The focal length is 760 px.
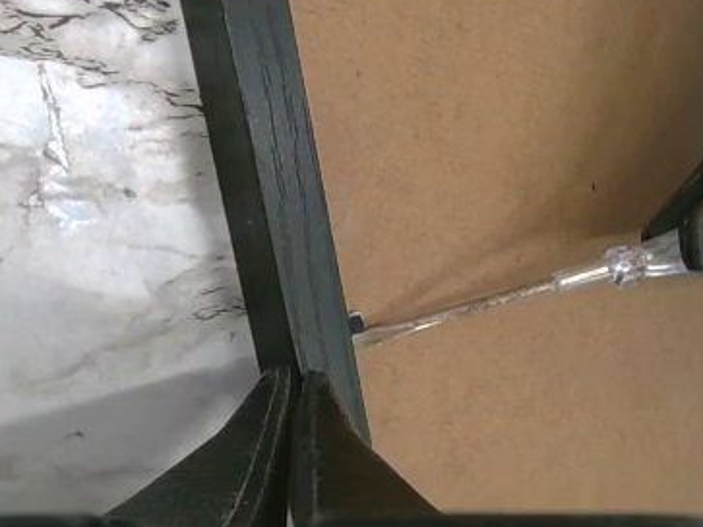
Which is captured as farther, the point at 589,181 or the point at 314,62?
the point at 589,181

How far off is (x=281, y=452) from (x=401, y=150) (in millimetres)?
90

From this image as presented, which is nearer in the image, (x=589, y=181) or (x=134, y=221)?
(x=134, y=221)

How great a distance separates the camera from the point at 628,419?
23.7 centimetres

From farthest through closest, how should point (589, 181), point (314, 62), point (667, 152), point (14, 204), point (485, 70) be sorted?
point (667, 152) > point (589, 181) > point (485, 70) > point (314, 62) > point (14, 204)

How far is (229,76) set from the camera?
143mm

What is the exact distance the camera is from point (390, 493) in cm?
8.5

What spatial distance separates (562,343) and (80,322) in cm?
13.5

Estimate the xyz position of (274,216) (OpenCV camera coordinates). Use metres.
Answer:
(-0.015, -0.009, 0.147)

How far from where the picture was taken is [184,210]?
15.0 centimetres

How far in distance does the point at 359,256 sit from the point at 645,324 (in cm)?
11.8

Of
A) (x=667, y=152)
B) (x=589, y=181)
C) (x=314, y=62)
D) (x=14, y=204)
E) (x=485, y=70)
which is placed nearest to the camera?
(x=14, y=204)

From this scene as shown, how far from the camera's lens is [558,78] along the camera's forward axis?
0.682ft

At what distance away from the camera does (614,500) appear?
23.4cm

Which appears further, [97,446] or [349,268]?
[349,268]

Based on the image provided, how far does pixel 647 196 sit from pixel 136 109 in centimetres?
16.2

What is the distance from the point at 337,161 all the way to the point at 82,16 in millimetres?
58

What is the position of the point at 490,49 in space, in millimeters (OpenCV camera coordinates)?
(35, -53, 191)

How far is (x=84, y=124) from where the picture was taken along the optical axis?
0.137 m

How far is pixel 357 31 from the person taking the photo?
16.6 centimetres

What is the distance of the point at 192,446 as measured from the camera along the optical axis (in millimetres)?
152

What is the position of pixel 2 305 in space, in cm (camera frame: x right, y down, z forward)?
(-6.0, 0.7, 12.9)

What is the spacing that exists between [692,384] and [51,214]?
21.8 cm
